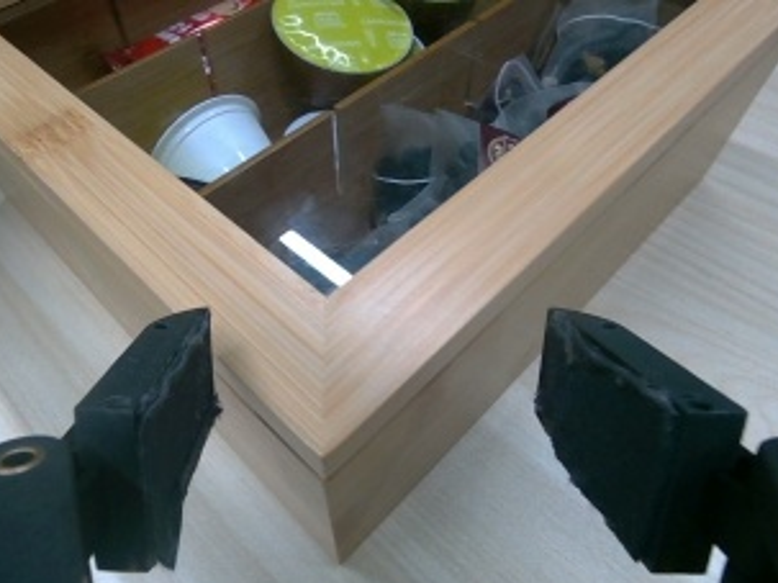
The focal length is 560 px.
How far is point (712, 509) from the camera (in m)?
0.068
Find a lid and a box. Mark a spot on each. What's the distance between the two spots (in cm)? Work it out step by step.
Lid: at (350, 34), depth ≈ 20.4 cm
Box: at (363, 368), depth ≈ 10.2 cm
Gap in the image plane ≈ 11.1 cm
Depth gap = 20.4 - 10.2 = 10.2 cm
Straight-line distance = √(gap in the image plane² + depth gap²) = √(11.1² + 10.2²) = 15.1 cm
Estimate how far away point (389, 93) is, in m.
0.180
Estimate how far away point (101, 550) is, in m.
0.070
